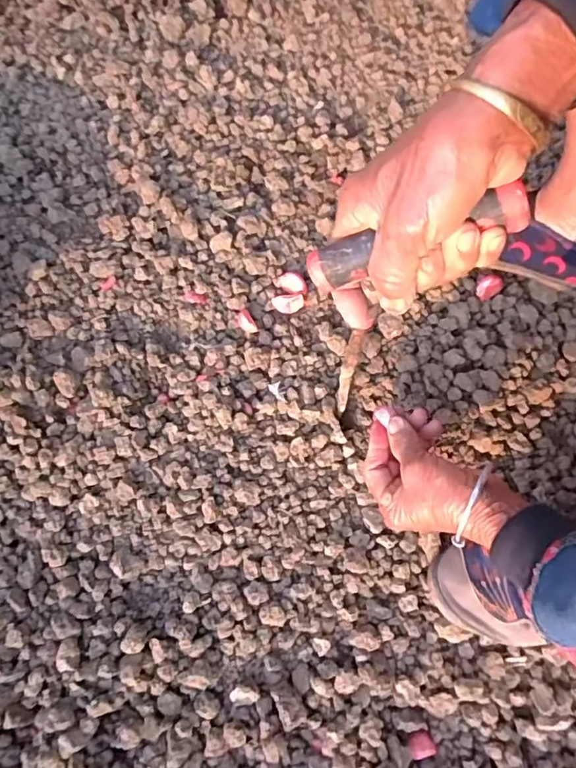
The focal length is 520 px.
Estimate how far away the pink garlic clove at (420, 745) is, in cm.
42.7
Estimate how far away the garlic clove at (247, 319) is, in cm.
52.7
